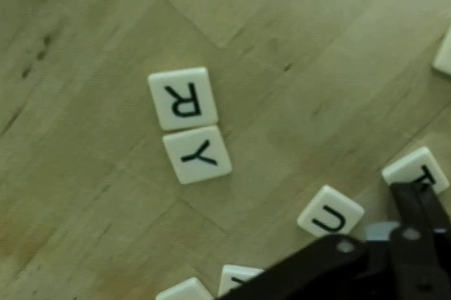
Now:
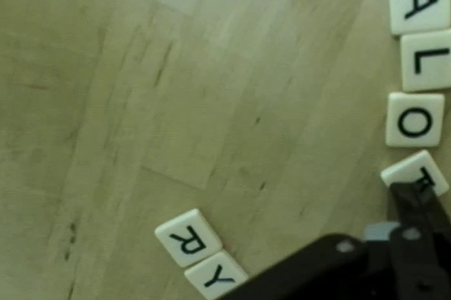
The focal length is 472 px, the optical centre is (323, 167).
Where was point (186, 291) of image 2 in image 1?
[155, 161]
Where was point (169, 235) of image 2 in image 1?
[164, 86]
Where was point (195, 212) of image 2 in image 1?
[203, 71]
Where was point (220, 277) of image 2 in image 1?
[203, 155]
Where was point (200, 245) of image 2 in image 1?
[195, 110]
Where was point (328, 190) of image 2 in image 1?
[353, 97]
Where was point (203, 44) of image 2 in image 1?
out of view
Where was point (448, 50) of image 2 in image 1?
out of view
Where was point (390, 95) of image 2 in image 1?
out of view
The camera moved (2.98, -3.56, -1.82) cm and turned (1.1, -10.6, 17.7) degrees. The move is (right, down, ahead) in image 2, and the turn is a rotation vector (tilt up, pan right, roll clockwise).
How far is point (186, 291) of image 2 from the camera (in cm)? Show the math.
Match in image 1: (155, 161)
Lens distortion: small
Without the rotation = (155, 161) rotated by (-1.1, 10.6, -17.7) degrees = (254, 206)
Disparity in y = 206 - 291 = -85 px
Pixels from centre = 206 - 167 = 39 px
Depth = (focal length × move down - pixels from centre × move ahead) / disparity = (472 × (-3.56) - 39 × (-1.82)) / (-85) = (-1680.32 - (-70.98)) / (-85) = -1609.34 / (-85) = 18.9 cm
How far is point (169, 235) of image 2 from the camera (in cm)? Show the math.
Match in image 1: (164, 86)
Lens distortion: small
Without the rotation = (164, 86) rotated by (-1.1, 10.6, -17.7) degrees = (241, 135)
Disparity in y = 135 - 235 = -100 px
Pixels from centre = 135 - 167 = -32 px
Depth = (focal length × move down - pixels from centre × move ahead) / disparity = (472 × (-3.56) - (-32) × (-1.82)) / (-100) = (-1680.32 - 58.24) / (-100) = -1738.56 / (-100) = 17.4 cm
